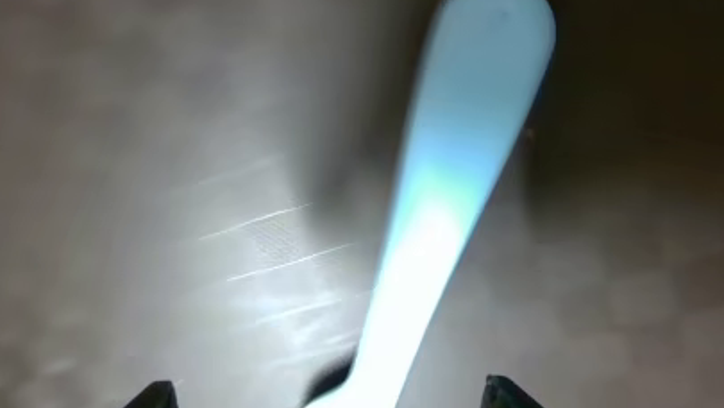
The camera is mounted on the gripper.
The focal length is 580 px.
Q1. If you measured from the camera, would pixel (249, 4) or pixel (478, 403) be closer?
A1. Of the two, pixel (249, 4) and pixel (478, 403), the one nearest the camera is pixel (249, 4).

Q2. What distance separates pixel (601, 135) from pixel (70, 61)?
A2. A string stretched from pixel (601, 135) to pixel (70, 61) would measure 11.5 centimeters.

Q3. Checking: how far is pixel (70, 61) from my camera right now?
A3. The range from the camera to pixel (70, 61) is 12.8 centimeters.

Q4. How far does the camera sit from pixel (589, 38)?
A4. Looking through the camera, pixel (589, 38) is about 11.4 centimeters away.

